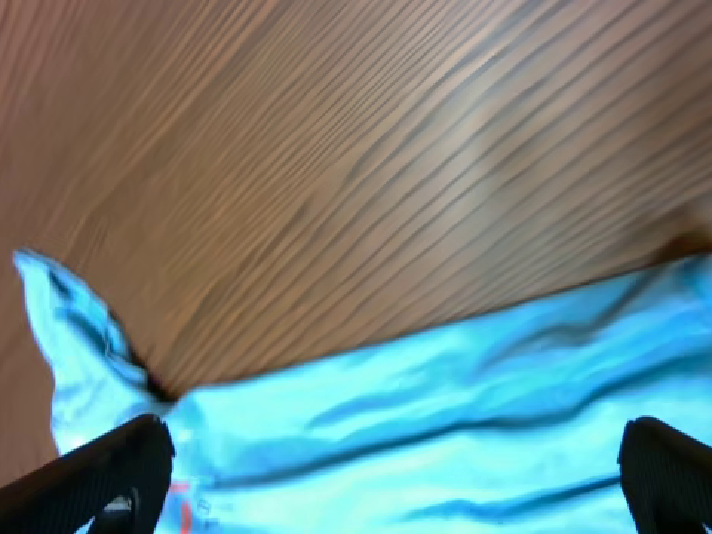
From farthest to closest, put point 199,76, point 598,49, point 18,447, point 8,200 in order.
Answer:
point 18,447
point 8,200
point 199,76
point 598,49

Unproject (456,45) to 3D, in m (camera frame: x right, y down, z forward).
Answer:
(0.048, -0.107, 0.227)

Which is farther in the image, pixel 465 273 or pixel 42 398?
pixel 42 398

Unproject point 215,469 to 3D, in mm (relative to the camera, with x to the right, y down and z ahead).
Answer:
(-114, 166, 403)

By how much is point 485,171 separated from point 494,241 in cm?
3.8

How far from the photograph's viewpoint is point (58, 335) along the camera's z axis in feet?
1.40

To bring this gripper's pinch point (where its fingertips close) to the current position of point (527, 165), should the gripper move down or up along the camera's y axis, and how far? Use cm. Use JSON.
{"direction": "up", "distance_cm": 8.5}

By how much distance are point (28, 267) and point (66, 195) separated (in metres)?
0.09

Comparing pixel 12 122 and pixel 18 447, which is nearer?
pixel 12 122

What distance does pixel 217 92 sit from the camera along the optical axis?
11.45 inches

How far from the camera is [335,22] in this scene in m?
0.25

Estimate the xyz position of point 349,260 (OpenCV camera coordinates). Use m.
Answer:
(-0.003, -0.004, 0.296)

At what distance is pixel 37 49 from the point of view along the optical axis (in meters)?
0.34

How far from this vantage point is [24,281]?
429mm

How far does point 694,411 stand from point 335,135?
0.792 ft

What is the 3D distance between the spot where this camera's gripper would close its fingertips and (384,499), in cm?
28.6

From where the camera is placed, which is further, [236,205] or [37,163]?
[37,163]

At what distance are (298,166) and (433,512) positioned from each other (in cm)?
25.4

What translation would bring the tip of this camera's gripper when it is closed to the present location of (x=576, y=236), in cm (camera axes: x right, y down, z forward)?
(10.5, -5.0, 14.2)

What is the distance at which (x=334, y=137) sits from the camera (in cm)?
27.1

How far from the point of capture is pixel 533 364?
10.48 inches

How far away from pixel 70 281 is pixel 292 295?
20.8 cm

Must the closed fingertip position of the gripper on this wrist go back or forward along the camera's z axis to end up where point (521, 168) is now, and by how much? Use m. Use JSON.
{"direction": "forward", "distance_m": 0.141}

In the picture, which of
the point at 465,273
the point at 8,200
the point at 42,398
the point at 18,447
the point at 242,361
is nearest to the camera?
the point at 465,273

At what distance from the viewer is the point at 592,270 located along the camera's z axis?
239 mm

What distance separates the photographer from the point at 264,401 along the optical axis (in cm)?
36.7

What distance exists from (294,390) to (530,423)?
6.51 inches
